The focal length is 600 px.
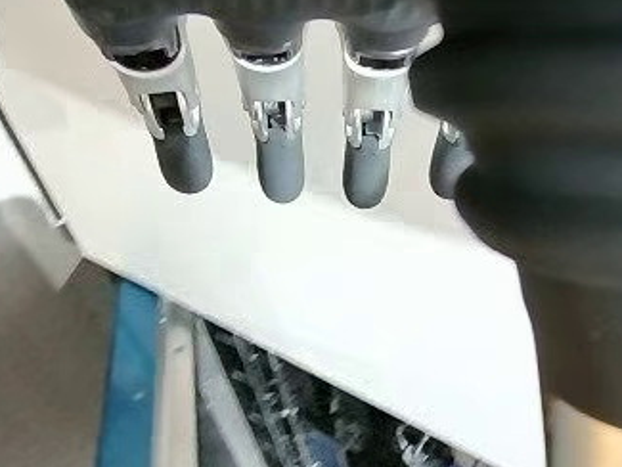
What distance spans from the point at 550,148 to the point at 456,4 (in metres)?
0.016

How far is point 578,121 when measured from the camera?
0.169 feet

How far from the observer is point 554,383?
67mm

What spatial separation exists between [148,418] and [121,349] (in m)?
0.091

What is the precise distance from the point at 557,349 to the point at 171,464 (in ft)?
1.363

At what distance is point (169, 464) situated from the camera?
42.5 cm

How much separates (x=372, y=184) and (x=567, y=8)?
0.467 ft

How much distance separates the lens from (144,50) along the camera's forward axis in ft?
0.427

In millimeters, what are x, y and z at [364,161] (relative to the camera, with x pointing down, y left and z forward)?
(-21, -16, 181)

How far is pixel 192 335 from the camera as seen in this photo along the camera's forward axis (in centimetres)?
56.0

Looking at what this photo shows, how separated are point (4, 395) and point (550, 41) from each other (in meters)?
0.795

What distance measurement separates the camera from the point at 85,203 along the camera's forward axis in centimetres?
62.0

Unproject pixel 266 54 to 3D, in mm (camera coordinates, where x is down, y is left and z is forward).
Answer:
(-41, 10, 149)

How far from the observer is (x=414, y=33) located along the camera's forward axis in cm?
12.8

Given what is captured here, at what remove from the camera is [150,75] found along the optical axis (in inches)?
5.56

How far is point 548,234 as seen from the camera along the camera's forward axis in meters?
0.056

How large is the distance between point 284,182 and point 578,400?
0.145 metres

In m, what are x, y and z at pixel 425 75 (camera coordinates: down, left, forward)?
(-0.016, -0.012, 0.064)
